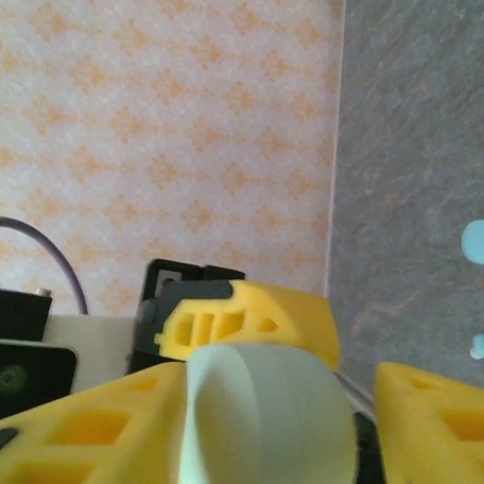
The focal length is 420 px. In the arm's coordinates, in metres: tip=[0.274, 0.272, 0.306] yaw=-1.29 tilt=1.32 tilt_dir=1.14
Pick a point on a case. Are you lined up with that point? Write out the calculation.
Case: at (268, 414)
Where the gripper would land if it went straight down: (284, 381)
Gap right in the image ≈ 0.015 m (measured parallel to the ground, though from here the point appears left of the landing spot)
Gap up in the image ≈ -0.003 m
Image right, in the arm's axes = (cos(yaw), sin(yaw)) = (cos(-1.29), sin(-1.29)) = (0.277, -0.961)
Image up, in the arm's axes = (-sin(yaw), cos(yaw)) = (0.961, 0.277)
Move = gap right * image right + gap up * image up = 0.015 * (0.277, -0.961) + (-0.003) * (0.961, 0.277) = (0.001, -0.015) m
Goal = tip + move = (0.274, 0.272) + (0.001, -0.015) = (0.275, 0.257) m
Length of the move = sqrt(0.001^2 + (-0.015)^2) = 0.015 m
Lined up (within 0.02 m)? 0.015 < 0.02, so yes
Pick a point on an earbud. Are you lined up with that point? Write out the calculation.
Earbud: at (481, 345)
Where the gripper would land if it went straight down: (284, 381)
Gap right in the image ≈ -0.226 m (measured parallel to the ground, though from here the point appears right of the landing spot)
Gap up in the image ≈ -0.008 m (measured parallel to the ground, though from here the point appears above the landing spot)
Image right, in the arm's axes = (cos(yaw), sin(yaw)) = (cos(-1.29), sin(-1.29)) = (0.277, -0.961)
Image up, in the arm's axes = (-sin(yaw), cos(yaw)) = (0.961, 0.277)
Move = gap right * image right + gap up * image up = -0.226 * (0.277, -0.961) + (-0.008) * (0.961, 0.277) = (-0.070, 0.215) m
Goal = tip + move = (0.274, 0.272) + (-0.070, 0.215) = (0.204, 0.487) m
Length of the move = sqrt((-0.070)^2 + 0.215^2) = 0.226 m
Lined up (within 0.02 m)? 0.226 >= 0.02, so no
